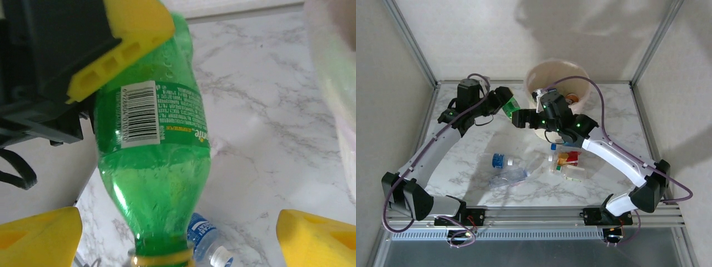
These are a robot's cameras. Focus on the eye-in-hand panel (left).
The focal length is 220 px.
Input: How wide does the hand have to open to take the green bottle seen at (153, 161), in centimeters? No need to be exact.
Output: 5 centimeters
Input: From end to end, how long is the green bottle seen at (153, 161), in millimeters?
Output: 86 millimeters
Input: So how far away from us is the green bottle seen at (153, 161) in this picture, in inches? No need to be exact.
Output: 3 inches
